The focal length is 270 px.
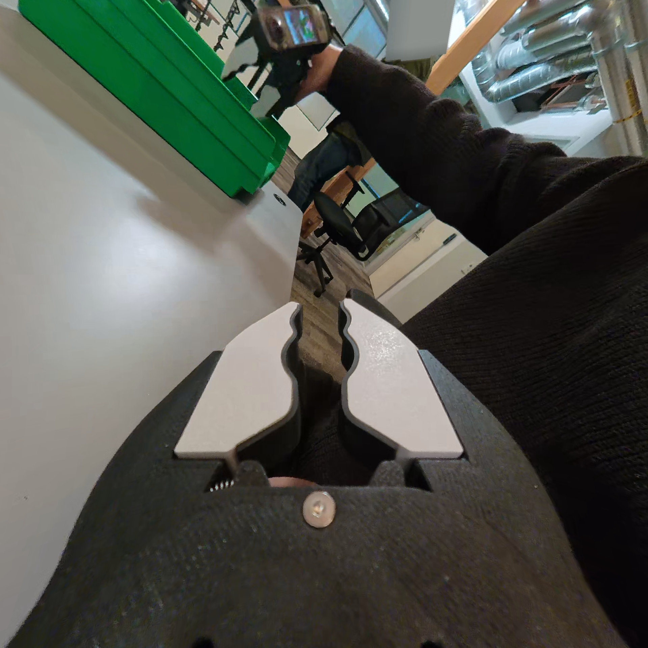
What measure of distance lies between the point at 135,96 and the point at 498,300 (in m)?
0.471

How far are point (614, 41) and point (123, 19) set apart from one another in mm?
2979

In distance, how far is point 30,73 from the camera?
242 millimetres

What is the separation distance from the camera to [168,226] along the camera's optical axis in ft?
0.822

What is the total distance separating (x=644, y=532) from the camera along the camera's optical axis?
0.452 feet

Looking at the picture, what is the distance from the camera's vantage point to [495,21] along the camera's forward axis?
2062 millimetres

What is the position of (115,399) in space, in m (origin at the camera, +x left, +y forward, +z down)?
(0.104, 0.137, 0.038)

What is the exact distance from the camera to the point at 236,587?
4.1 centimetres

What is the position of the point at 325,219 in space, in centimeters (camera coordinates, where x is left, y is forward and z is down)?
(-1.3, 192.8, -73.8)

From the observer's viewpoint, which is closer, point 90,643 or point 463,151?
point 90,643

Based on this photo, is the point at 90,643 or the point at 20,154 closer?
the point at 90,643

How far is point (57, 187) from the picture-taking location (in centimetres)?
18.9

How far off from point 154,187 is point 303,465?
31.0 cm

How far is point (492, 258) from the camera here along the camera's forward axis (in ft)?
0.932

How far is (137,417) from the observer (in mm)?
138

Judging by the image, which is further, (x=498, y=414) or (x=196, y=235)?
(x=196, y=235)

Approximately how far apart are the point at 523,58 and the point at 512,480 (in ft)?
13.456
